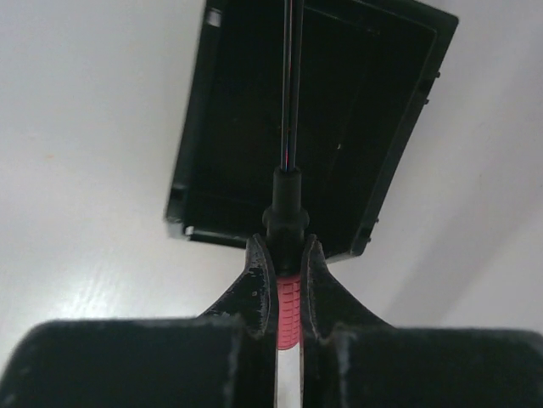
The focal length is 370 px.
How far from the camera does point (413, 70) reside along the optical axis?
0.203 meters

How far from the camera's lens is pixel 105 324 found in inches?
1.40

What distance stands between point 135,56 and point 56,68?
0.166 ft

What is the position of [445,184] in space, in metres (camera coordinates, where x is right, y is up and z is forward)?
(0.156, 0.017, 0.317)

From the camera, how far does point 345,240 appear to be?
0.818ft

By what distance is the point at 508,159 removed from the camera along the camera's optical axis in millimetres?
315

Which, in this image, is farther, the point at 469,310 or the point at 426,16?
the point at 469,310

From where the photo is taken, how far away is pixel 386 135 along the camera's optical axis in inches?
8.70

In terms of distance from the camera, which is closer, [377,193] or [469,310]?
[377,193]

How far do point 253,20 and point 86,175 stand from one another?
0.163 meters

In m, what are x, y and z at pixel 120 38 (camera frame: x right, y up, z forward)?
(-0.097, 0.107, 0.241)

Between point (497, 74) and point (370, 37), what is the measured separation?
120 millimetres

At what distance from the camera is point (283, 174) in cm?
12.4

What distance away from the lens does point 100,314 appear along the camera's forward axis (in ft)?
1.096

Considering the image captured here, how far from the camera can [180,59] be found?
0.250 metres

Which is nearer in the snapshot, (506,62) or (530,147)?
(506,62)

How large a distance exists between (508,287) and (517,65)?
234mm

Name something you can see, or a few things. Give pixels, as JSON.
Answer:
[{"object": "thin black shaft", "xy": [292, 85]}, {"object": "red-pink handle", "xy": [288, 314]}]
